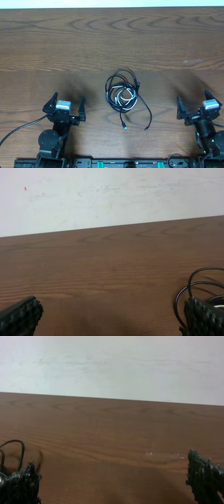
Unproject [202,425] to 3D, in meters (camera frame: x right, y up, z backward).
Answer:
(0.271, -0.016, -0.458)

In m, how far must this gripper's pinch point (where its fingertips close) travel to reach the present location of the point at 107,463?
0.24

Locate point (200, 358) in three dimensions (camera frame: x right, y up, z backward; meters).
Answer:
(0.296, 0.206, -0.511)

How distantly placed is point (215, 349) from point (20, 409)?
0.70 metres

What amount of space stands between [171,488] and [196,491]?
0.22 m

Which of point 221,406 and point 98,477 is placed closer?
point 98,477

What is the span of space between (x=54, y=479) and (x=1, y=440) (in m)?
0.22

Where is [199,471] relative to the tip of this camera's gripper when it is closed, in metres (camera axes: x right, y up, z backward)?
(0.050, 0.007, 0.013)

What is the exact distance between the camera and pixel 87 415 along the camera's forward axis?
50.9cm

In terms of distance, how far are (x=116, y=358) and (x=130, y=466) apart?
1.303 ft

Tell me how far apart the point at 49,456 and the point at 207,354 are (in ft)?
1.88

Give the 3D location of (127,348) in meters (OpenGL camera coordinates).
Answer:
(0.054, 0.252, -0.531)

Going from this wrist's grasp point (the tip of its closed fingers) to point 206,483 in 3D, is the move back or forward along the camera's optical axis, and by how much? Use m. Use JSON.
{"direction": "back", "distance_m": 0.021}

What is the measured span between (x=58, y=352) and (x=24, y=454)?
1.349 ft

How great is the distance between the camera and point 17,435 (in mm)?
411

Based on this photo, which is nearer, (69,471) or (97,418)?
(69,471)

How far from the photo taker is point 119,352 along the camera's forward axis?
21.33 inches

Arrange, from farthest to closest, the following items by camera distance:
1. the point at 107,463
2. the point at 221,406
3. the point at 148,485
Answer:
the point at 221,406 > the point at 107,463 > the point at 148,485

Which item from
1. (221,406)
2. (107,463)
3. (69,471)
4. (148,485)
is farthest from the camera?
(221,406)

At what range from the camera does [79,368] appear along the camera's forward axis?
0.59 meters

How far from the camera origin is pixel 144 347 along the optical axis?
522mm

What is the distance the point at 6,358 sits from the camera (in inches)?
24.41

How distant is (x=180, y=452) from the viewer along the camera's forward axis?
1.177 ft

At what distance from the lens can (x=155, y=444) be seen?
0.38 meters

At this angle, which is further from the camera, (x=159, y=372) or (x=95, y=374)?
(x=95, y=374)

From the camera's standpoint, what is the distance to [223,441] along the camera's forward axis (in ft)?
1.30

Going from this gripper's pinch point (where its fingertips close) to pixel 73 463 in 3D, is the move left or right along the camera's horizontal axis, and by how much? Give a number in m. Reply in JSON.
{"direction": "left", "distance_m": 0.081}
